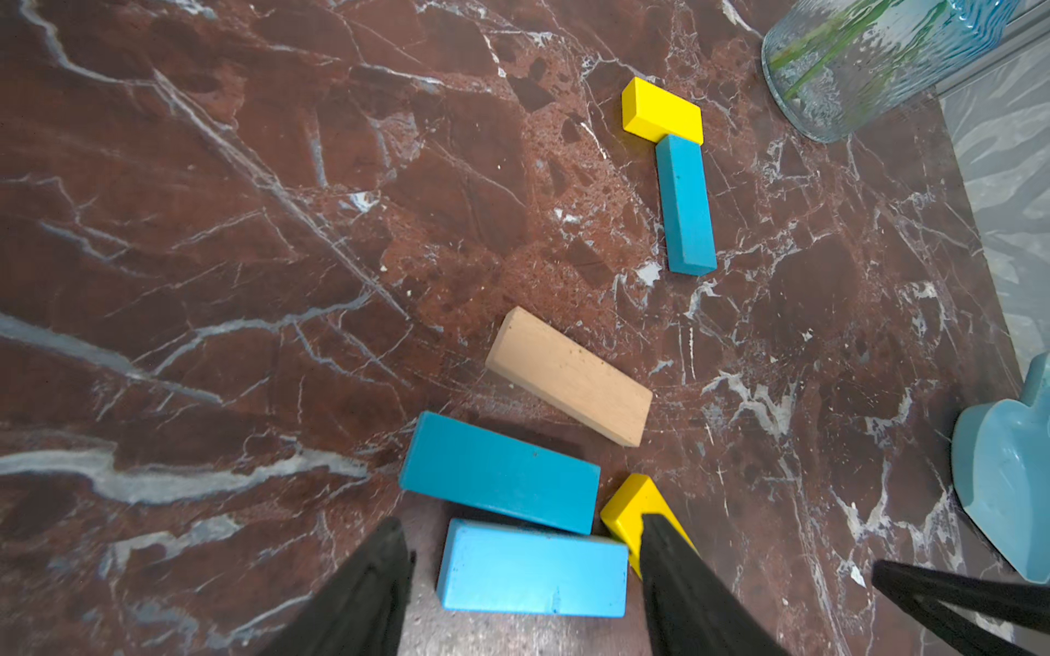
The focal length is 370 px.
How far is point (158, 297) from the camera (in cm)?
13.9
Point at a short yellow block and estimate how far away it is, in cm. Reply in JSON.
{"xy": [658, 115], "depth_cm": 25.2}
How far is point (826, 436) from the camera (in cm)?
27.5
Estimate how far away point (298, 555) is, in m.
0.139
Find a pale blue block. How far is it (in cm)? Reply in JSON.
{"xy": [508, 570], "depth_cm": 15.4}
